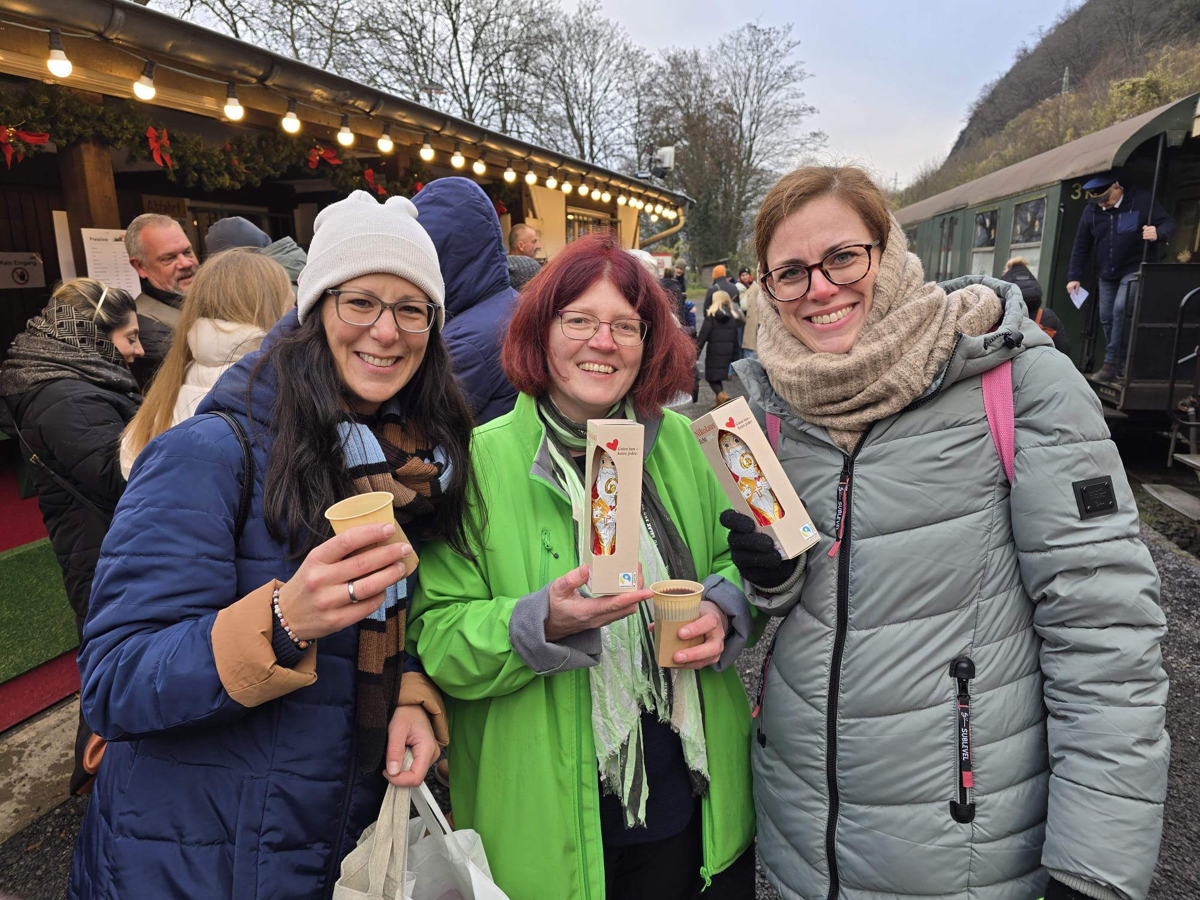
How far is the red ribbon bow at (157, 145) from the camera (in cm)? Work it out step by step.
Endpoints: (153, 125), (163, 167)
Real size ~ 29.3 cm
Size in pixels = sqrt((163 - 153)**2 + (167 - 125)**2) = 43 px
Focal length ~ 690 px
Distance from the camera = focal length * real size / size in pixels = 690 * 29.3 / 43 = 470.2 cm
